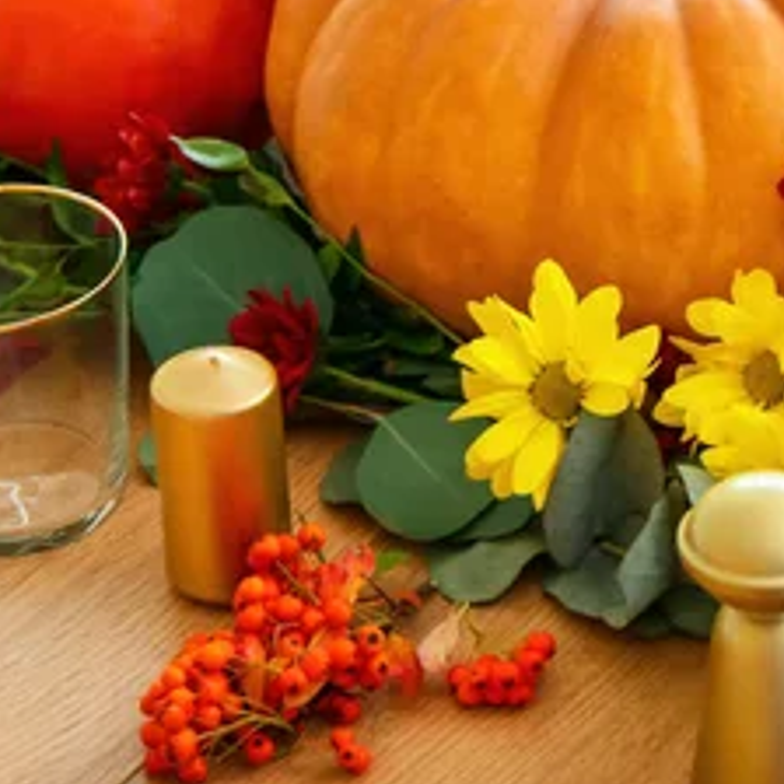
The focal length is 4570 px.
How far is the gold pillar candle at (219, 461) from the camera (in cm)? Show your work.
Edges: (196, 349), (226, 606)
Real size ≈ 7.0 cm
Size in pixels = sqrt((226 - 196)^2 + (606 - 349)^2) = 259 px
Depth = focal length * real size / size in pixels = 4570 * 7.0 / 259 = 123.5 cm
